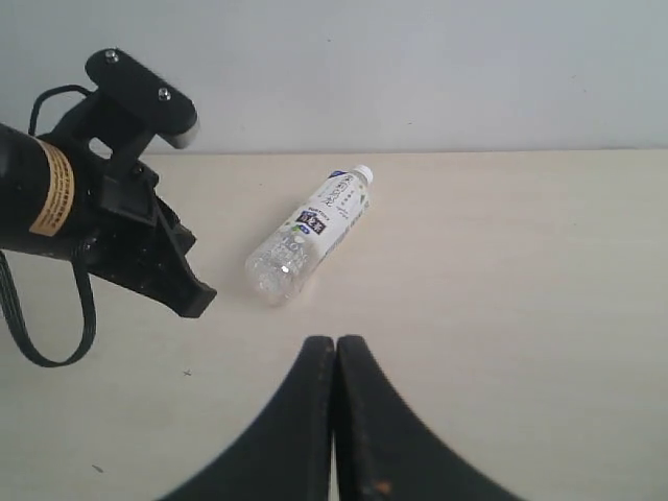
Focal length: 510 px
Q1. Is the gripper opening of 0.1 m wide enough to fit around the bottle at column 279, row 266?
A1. yes

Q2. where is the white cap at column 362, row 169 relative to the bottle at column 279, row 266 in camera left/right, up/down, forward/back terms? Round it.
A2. 0.09 m to the right, 0.11 m up, 0.11 m forward

